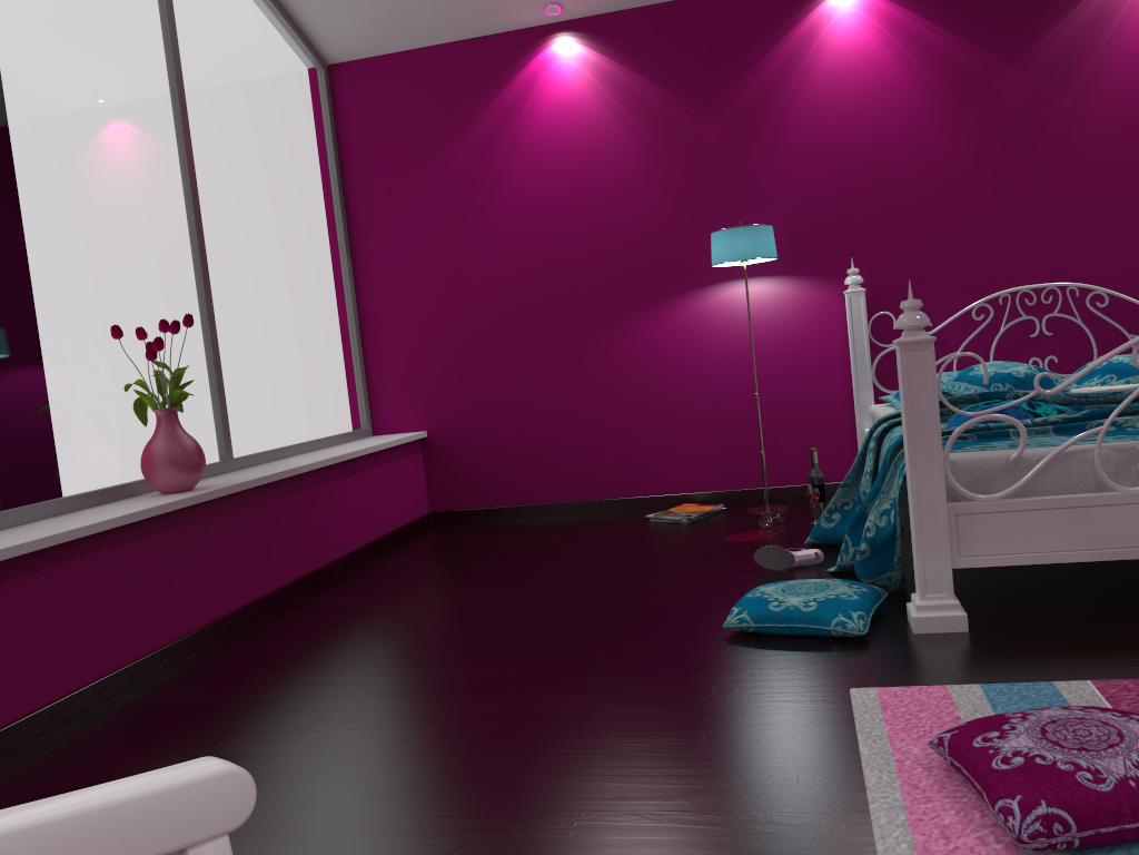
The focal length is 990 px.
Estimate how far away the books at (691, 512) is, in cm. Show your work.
Opposite edges: (646, 516), (725, 508)
Real size: about 38.1 cm
Apparent size = sqrt((725 - 646)^2 + (516 - 508)^2) = 79 px
Distance = focal length * real size / apparent size = 990 * 38.1 / 79 = 477.5 cm
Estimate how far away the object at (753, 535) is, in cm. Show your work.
Opposite edges: (727, 540), (771, 532)
Real size: about 18.5 cm
Apparent size = sqrt((771 - 727)^2 + (540 - 532)^2) = 45 px
Distance = focal length * real size / apparent size = 990 * 18.5 / 45 = 407.0 cm
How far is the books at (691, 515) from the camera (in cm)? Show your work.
Opposite edges: (646, 516), (726, 509)
Real size: about 38.7 cm
Apparent size = sqrt((726 - 646)^2 + (516 - 509)^2) = 80 px
Distance = focal length * real size / apparent size = 990 * 38.7 / 80 = 478.9 cm
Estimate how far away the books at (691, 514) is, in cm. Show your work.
Opposite edges: (646, 516), (723, 511)
Real size: about 37.4 cm
Apparent size = sqrt((723 - 646)^2 + (516 - 511)^2) = 77 px
Distance = focal length * real size / apparent size = 990 * 37.4 / 77 = 480.9 cm
